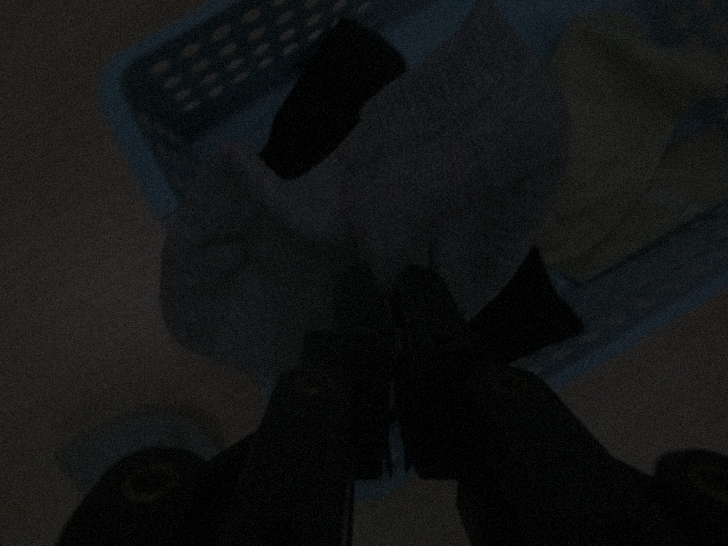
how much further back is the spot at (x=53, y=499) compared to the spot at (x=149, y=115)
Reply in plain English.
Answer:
The depth gap between the spot at (x=149, y=115) and the farther spot at (x=53, y=499) is 5.8cm.
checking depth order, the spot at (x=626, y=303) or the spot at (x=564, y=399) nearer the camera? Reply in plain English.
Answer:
In the comparison between the spot at (x=626, y=303) and the spot at (x=564, y=399), the closer to the camera is the spot at (x=626, y=303).
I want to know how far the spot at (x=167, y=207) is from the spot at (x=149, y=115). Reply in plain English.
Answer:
The distance from the spot at (x=167, y=207) to the spot at (x=149, y=115) is 5.2cm.
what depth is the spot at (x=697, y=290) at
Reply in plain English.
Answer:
Measured from the camera, the spot at (x=697, y=290) is 21.9cm away.
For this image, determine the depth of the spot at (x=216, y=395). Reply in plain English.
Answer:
The depth of the spot at (x=216, y=395) is 28.2cm.
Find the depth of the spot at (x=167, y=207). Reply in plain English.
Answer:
The spot at (x=167, y=207) is at a depth of 19.5cm.
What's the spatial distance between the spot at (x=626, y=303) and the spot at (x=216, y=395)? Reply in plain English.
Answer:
The vector from the spot at (x=626, y=303) to the spot at (x=216, y=395) has a length of 22.0cm.
